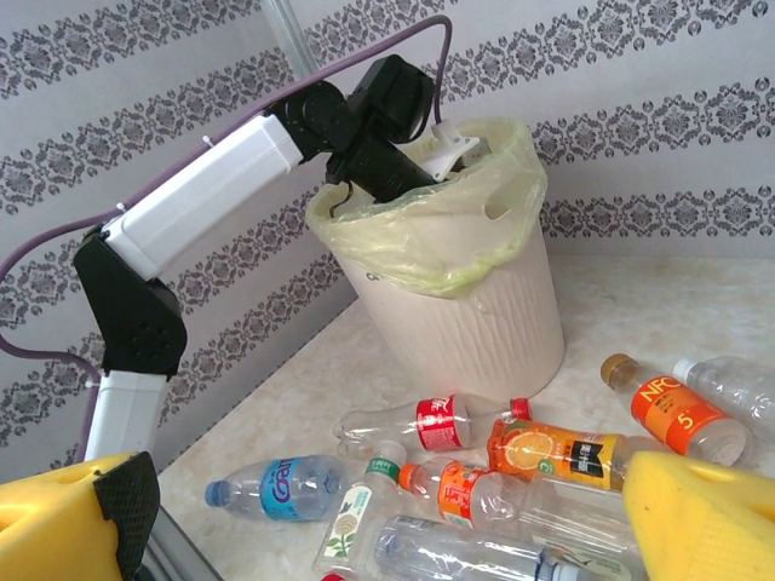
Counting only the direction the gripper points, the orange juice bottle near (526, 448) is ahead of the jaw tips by 28.3 cm.
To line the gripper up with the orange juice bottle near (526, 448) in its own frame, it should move 13.5 cm to the right and 26.3 cm down.
